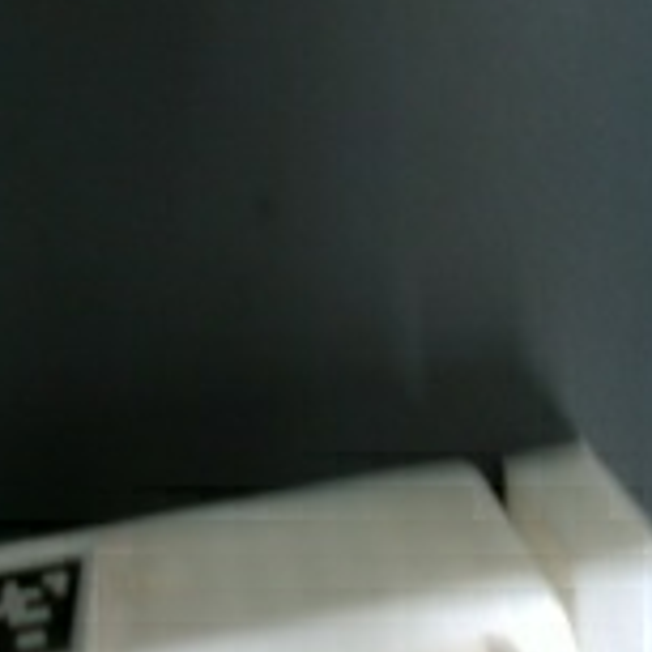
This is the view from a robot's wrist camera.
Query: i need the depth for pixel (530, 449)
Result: about 16.3 cm
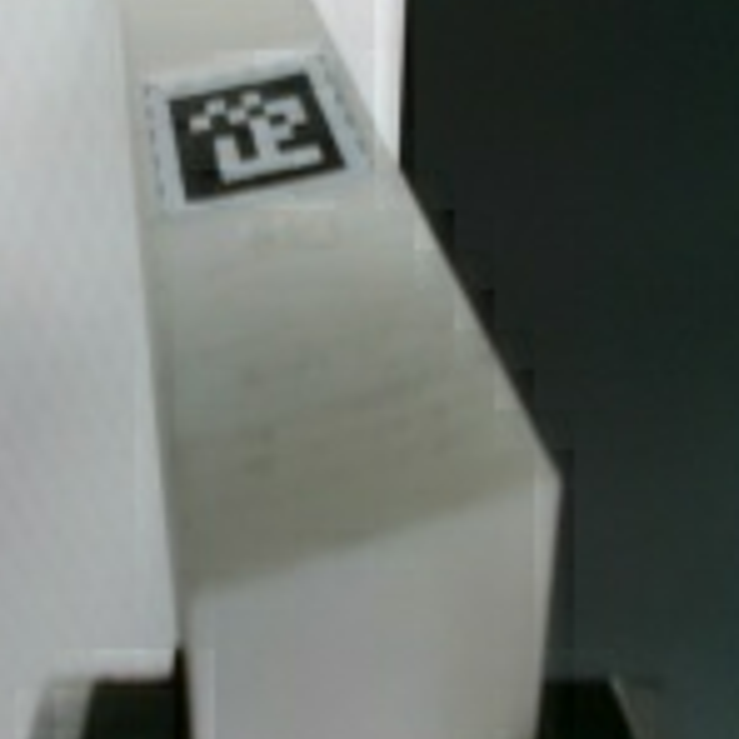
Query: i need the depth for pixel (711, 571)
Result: about 28.7 cm
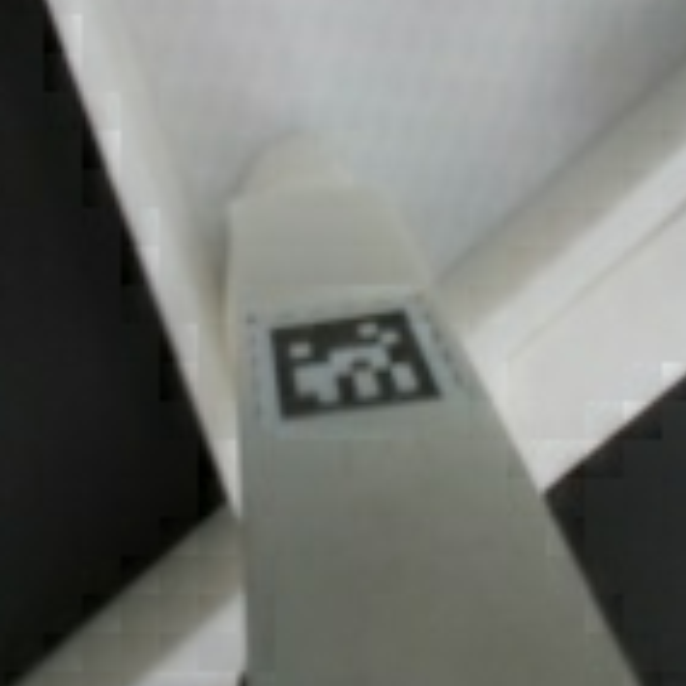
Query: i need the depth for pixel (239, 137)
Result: about 17.2 cm
